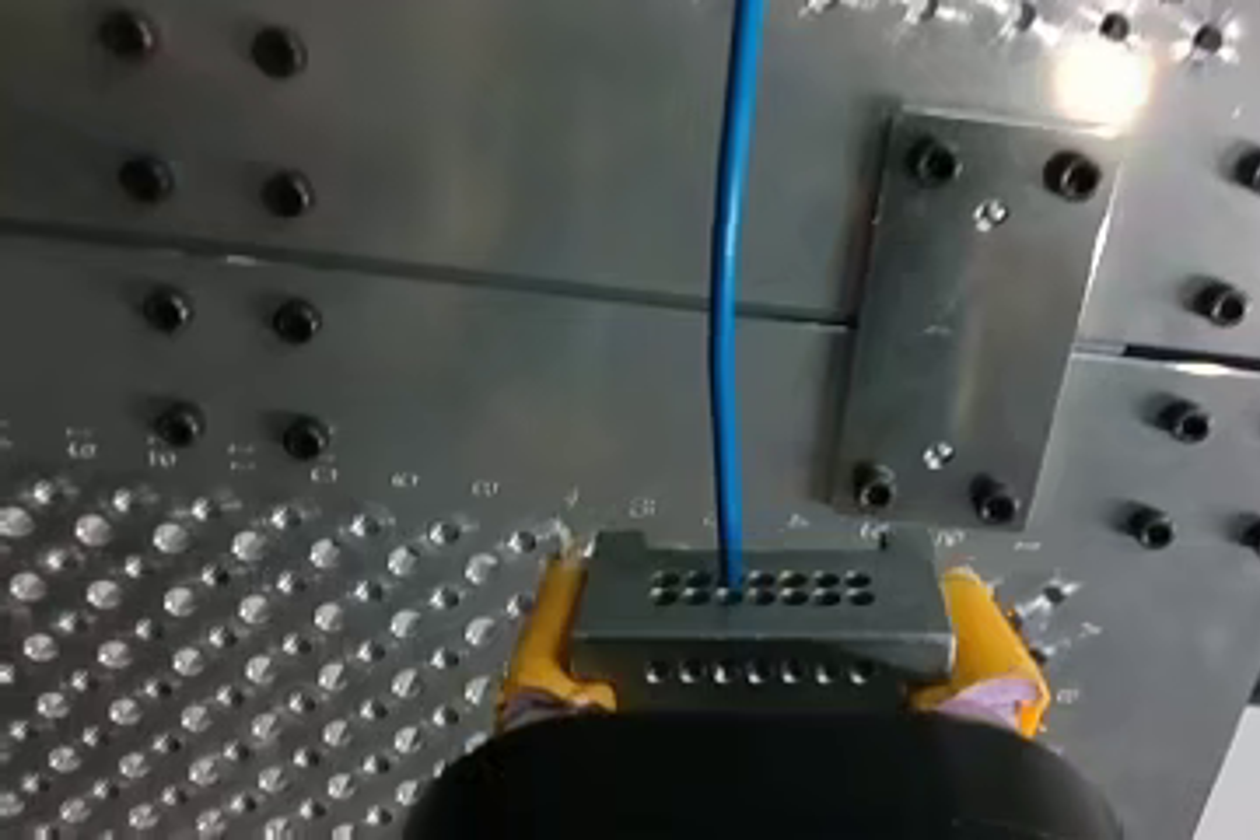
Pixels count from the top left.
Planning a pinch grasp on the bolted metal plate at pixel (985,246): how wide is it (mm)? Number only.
48

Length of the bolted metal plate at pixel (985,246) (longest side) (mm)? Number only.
95

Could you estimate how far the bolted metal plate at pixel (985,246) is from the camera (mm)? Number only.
234

